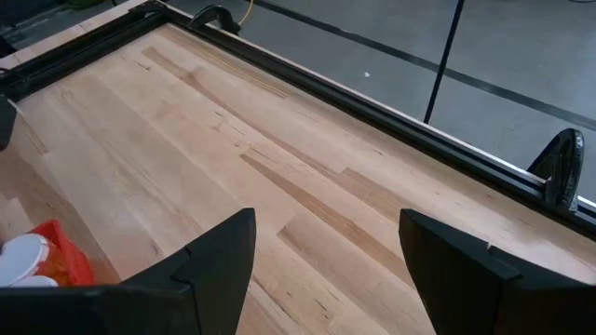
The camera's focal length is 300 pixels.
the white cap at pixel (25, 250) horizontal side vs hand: Left
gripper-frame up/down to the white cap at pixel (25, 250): Down by 10 cm
